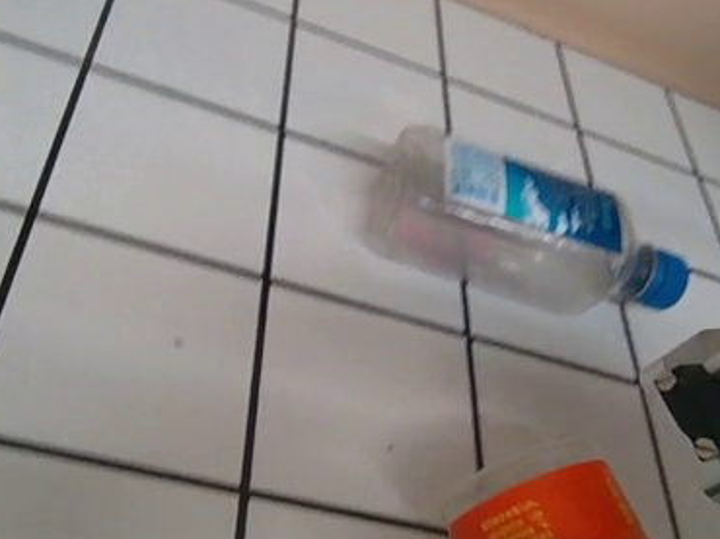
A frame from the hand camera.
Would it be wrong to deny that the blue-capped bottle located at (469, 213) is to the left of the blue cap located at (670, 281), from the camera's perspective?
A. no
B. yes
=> B.
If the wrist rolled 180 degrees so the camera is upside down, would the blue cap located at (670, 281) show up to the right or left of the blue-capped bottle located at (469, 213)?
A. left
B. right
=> A.
